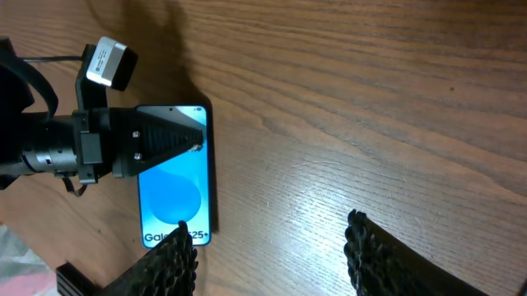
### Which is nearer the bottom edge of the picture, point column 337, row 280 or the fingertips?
Point column 337, row 280

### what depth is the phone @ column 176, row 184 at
29.1 centimetres

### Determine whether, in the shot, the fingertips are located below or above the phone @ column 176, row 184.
Below

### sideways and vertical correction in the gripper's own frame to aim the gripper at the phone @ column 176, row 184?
Left: 9.3 centimetres; down: 8.7 centimetres

